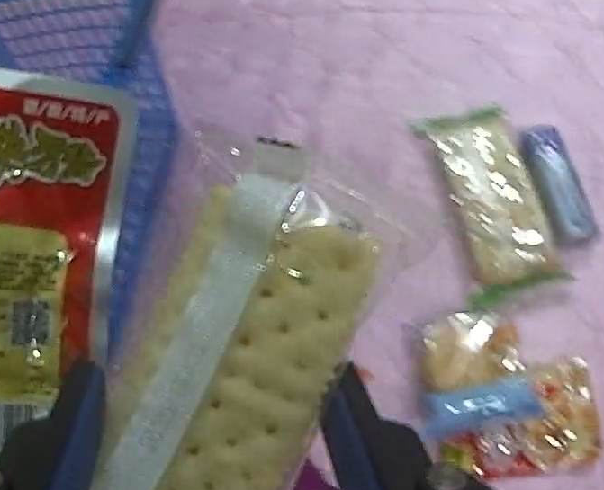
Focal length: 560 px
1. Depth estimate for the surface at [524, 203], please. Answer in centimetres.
around 32.3 centimetres
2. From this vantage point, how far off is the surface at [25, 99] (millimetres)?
around 134 millimetres
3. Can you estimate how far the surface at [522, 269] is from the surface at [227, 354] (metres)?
around 0.242 metres
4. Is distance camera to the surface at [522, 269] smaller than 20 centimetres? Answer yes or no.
no
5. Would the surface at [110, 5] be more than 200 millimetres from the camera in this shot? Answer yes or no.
yes
